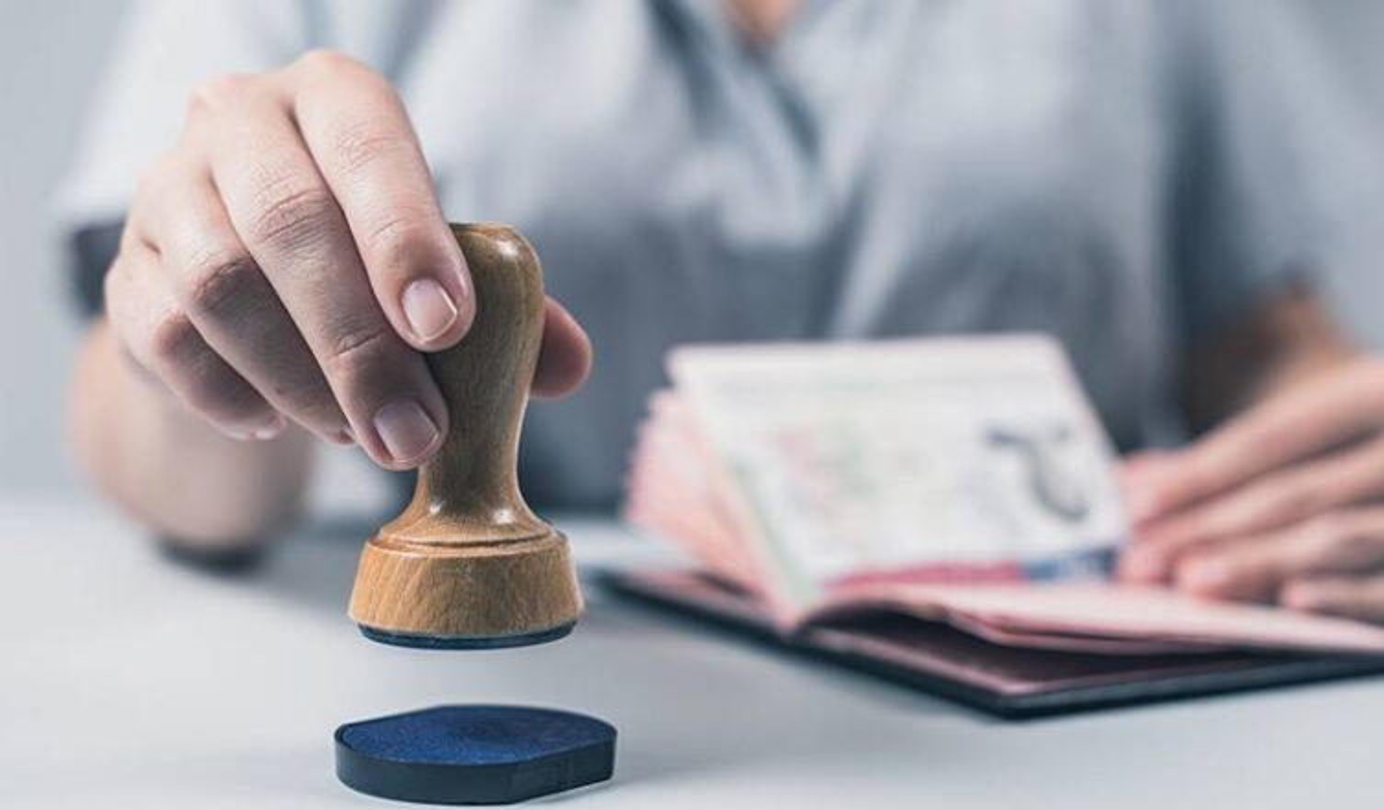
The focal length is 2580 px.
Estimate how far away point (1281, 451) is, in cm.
83.9
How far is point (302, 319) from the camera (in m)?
0.562
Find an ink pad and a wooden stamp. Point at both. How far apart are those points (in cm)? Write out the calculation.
Ink pad: pixel (475, 753), depth ≈ 56.3 cm
Wooden stamp: pixel (475, 486), depth ≈ 57.4 cm
Gap in the image plane ≈ 5.8 cm
Depth gap = 57.4 − 56.3 = 1.1 cm
Straight-line distance = √(gap in the image plane² + depth gap²) = √(5.8² + 1.1²) = 5.9 cm
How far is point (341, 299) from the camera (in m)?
0.557
